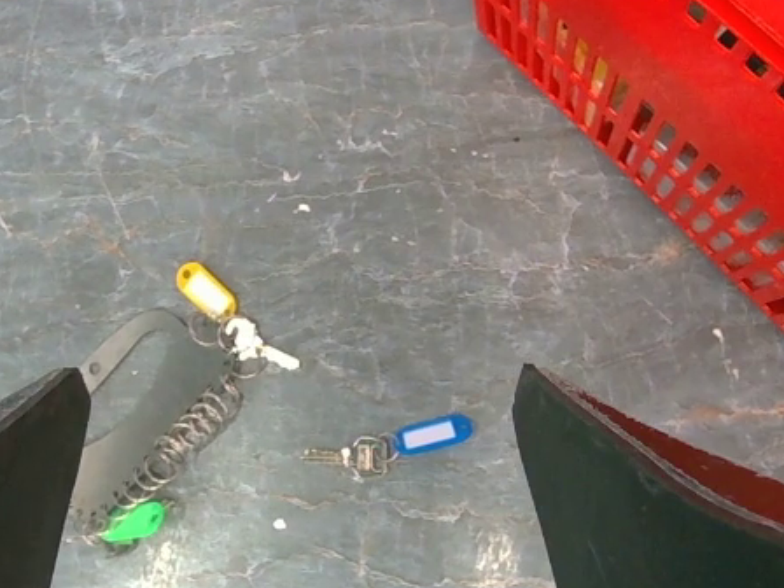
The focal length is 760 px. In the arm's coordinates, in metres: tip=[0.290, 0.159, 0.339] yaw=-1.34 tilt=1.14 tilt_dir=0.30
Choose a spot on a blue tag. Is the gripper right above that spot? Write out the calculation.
Blue tag: at (422, 436)
Going straight down, the gripper lands at: (387, 456)
Offset right in the image: about 0.022 m
Offset up in the image: about 0.011 m
Image right, in the arm's axes = (cos(yaw), sin(yaw)) = (cos(-1.34), sin(-1.34)) = (0.229, -0.973)
Image up, in the arm's axes = (-sin(yaw), cos(yaw)) = (0.973, 0.229)
Move = offset right * image right + offset up * image up = 0.022 * (0.229, -0.973) + 0.011 * (0.973, 0.229) = (0.016, -0.019) m
New position = tip + move = (0.290, 0.159) + (0.016, -0.019) = (0.306, 0.140) m
Length of the move = sqrt(0.016^2 + (-0.019)^2) = 0.025 m
Lined up (within 0.02 m)? 0.025 >= 0.02, so no
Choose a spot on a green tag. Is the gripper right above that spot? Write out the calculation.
Green tag: at (139, 522)
Going straight down, the gripper lands at: (387, 456)
Offset right in the image: about -0.151 m
Offset up in the image: about -0.038 m
Image right, in the arm's axes = (cos(yaw), sin(yaw)) = (cos(-1.34), sin(-1.34)) = (0.229, -0.973)
Image up, in the arm's axes = (-sin(yaw), cos(yaw)) = (0.973, 0.229)
Move = offset right * image right + offset up * image up = -0.151 * (0.229, -0.973) + (-0.038) * (0.973, 0.229) = (-0.072, 0.138) m
New position = tip + move = (0.290, 0.159) + (-0.072, 0.138) = (0.218, 0.297) m
Length of the move = sqrt((-0.072)^2 + 0.138^2) = 0.156 m
Lined up (within 0.02 m)? 0.156 >= 0.02, so no
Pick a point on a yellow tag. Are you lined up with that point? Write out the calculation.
Yellow tag: at (200, 287)
Going straight down, the gripper lands at: (387, 456)
Offset right in the image: about -0.118 m
Offset up in the image: about 0.110 m
Image right, in the arm's axes = (cos(yaw), sin(yaw)) = (cos(-1.34), sin(-1.34)) = (0.229, -0.973)
Image up, in the arm's axes = (-sin(yaw), cos(yaw)) = (0.973, 0.229)
Move = offset right * image right + offset up * image up = -0.118 * (0.229, -0.973) + 0.110 * (0.973, 0.229) = (0.080, 0.140) m
New position = tip + move = (0.290, 0.159) + (0.080, 0.140) = (0.370, 0.299) m
Length of the move = sqrt(0.080^2 + 0.140^2) = 0.161 m
Lined up (within 0.02 m)? 0.161 >= 0.02, so no
